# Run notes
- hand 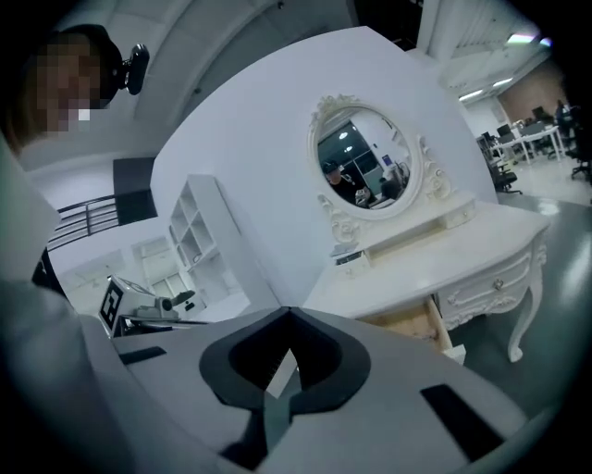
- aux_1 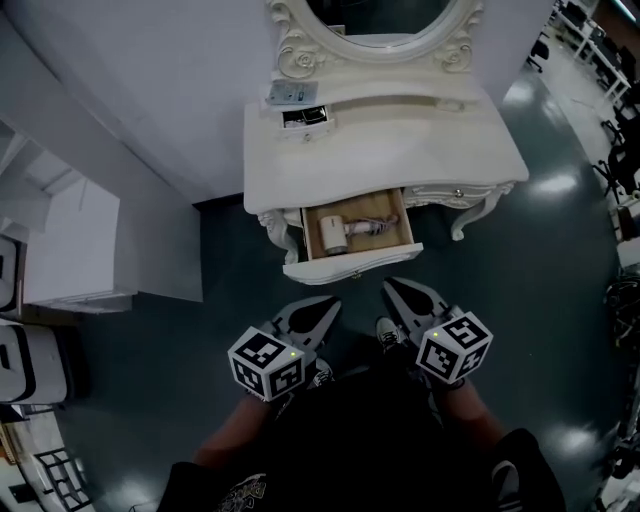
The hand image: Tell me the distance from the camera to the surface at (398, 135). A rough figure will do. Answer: From the lens, the surface at (398, 135) is about 51 centimetres away.
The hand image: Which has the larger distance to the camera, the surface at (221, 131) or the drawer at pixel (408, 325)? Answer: Between the surface at (221, 131) and the drawer at pixel (408, 325), the more distant from the lens is the surface at (221, 131).
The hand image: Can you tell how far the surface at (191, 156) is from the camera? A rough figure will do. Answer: The surface at (191, 156) is at a depth of 118 centimetres.
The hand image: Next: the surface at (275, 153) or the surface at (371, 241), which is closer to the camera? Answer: From the camera's viewpoint, the closer of the surface at (275, 153) and the surface at (371, 241) is the surface at (371, 241).
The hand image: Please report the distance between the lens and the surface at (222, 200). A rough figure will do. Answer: Seen from the camera, the surface at (222, 200) lies at a depth of 110 centimetres.
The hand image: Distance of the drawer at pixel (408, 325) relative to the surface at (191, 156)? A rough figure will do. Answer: Between the surface at (191, 156) and the drawer at pixel (408, 325), the distance is 206 centimetres.
